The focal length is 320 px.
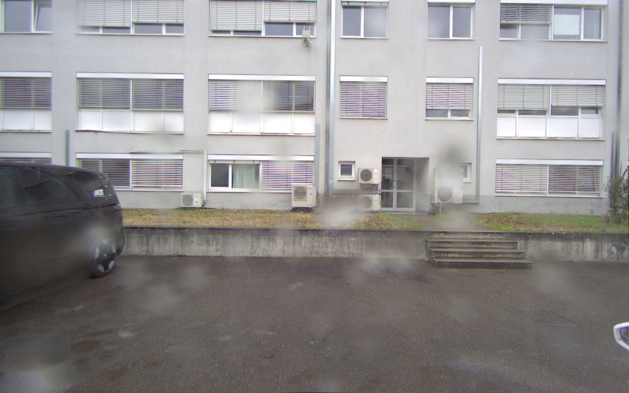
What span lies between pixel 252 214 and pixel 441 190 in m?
7.16

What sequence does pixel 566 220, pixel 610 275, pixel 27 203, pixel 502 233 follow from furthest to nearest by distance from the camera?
pixel 566 220 → pixel 502 233 → pixel 610 275 → pixel 27 203

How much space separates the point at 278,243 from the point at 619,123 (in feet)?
48.0

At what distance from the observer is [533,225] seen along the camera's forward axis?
26.7 ft

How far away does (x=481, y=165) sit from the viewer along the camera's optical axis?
1293 cm

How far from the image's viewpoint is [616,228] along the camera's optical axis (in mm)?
7723

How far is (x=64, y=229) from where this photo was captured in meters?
4.82

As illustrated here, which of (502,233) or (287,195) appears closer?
(502,233)

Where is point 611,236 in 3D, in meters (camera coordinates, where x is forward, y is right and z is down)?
(7.56, 6.90, 0.85)

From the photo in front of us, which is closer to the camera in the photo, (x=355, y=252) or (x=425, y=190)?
(x=355, y=252)

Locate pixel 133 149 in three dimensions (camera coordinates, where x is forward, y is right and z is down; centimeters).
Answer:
(1276, -725, -189)

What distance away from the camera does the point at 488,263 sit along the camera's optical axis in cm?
670

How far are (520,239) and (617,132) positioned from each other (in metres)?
9.77

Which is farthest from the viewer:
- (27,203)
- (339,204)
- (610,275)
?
(339,204)

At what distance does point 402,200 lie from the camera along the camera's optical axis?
16416 millimetres

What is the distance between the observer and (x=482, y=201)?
1297 centimetres

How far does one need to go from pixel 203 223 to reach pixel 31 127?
10753mm

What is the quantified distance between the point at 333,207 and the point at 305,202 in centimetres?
108

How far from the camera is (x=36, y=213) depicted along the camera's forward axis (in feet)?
15.0

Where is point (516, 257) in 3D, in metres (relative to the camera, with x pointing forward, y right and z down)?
(6.90, 4.26, 1.21)

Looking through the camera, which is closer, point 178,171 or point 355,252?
point 355,252

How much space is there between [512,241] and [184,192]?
431 inches

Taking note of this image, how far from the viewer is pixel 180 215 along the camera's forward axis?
9.67 metres
